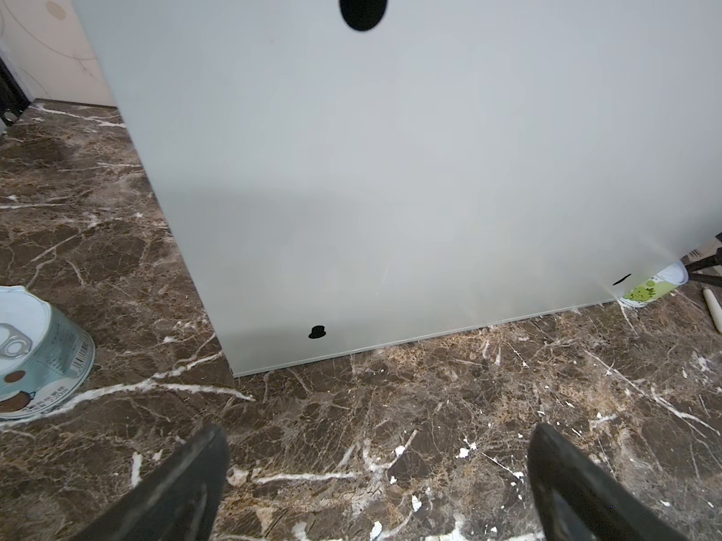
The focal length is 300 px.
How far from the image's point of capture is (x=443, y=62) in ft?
0.351

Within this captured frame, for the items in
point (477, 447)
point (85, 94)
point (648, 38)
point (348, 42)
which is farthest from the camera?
point (85, 94)

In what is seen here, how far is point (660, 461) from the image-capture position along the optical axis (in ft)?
1.025

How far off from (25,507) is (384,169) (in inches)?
12.78

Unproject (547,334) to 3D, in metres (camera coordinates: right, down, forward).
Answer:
(0.241, 0.078, 0.380)

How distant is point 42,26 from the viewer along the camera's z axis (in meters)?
0.418

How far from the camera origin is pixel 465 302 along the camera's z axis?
0.291 metres

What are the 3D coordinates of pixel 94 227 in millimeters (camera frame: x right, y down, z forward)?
(-296, -45, 354)

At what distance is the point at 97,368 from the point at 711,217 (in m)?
0.591

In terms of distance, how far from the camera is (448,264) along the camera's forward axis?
22.3 centimetres

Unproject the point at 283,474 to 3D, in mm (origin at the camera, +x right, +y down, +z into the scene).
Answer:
(-63, 158, 256)

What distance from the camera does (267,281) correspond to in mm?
185

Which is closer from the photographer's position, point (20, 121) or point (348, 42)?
point (348, 42)

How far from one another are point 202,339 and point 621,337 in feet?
1.707

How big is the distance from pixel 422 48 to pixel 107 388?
333 millimetres

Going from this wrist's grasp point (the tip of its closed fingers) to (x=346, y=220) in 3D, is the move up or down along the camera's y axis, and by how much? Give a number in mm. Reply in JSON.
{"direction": "up", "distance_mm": 75}

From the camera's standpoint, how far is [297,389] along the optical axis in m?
0.294

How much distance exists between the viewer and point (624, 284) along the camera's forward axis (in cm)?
38.3

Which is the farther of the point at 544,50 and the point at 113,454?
the point at 113,454

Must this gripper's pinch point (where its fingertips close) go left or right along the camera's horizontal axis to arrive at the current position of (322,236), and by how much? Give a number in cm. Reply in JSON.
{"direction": "left", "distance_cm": 2.4}

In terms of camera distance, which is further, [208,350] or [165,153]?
[208,350]

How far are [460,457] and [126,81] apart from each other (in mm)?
333

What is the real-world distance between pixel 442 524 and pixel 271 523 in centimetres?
14.0

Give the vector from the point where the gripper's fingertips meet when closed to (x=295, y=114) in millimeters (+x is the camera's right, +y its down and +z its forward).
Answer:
(-27, -103, 16)

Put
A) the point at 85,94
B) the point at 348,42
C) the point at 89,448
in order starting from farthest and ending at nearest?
the point at 85,94, the point at 89,448, the point at 348,42

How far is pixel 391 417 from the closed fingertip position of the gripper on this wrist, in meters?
0.218

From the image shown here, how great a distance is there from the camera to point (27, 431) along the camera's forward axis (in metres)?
0.246
